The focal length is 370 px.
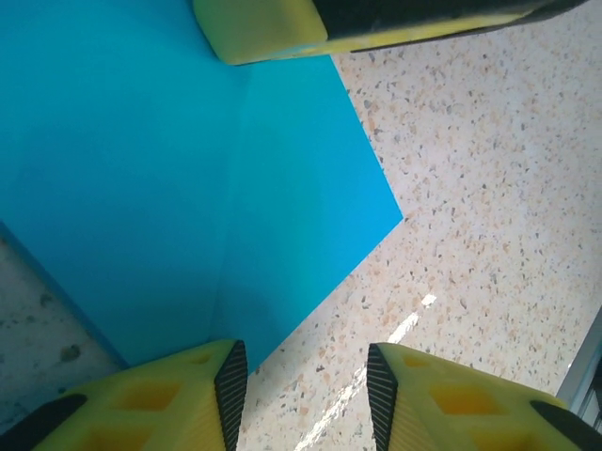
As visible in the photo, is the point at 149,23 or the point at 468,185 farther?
the point at 468,185

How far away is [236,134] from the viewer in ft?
0.30

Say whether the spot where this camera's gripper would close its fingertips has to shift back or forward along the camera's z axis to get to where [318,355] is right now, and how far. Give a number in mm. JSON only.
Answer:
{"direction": "forward", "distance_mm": 18}

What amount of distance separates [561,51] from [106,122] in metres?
0.24

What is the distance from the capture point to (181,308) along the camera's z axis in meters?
0.09

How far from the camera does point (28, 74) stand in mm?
68

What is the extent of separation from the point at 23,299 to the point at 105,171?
0.096ft

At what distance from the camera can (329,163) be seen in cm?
11.1

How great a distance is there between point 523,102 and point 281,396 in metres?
0.18

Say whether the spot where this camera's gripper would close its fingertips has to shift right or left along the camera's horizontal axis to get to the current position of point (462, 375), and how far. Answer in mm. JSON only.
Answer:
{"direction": "right", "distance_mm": 30}

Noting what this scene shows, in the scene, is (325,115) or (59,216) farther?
(325,115)

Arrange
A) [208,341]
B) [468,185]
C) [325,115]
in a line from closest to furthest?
1. [208,341]
2. [325,115]
3. [468,185]

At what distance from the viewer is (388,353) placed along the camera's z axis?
8.0 cm

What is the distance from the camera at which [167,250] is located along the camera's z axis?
83 millimetres

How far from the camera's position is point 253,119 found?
96 mm

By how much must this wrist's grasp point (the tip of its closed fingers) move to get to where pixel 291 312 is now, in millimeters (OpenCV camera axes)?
(-4, -9, 11)

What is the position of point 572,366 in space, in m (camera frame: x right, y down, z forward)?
(0.170, 0.089, 0.226)

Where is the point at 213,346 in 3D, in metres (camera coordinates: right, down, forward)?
(-0.020, 0.028, 0.084)

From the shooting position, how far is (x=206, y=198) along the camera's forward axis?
3.49 inches

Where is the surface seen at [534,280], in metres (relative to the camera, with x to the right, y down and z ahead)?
(0.125, 0.030, 0.193)

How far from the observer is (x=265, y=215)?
0.10 metres

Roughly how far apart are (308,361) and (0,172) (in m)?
0.09

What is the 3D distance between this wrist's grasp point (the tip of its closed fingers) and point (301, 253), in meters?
0.03

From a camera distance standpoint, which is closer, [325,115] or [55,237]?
[55,237]

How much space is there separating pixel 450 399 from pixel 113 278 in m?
0.07

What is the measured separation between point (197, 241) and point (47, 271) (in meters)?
0.03

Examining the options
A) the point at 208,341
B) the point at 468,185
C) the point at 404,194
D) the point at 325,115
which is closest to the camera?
the point at 208,341
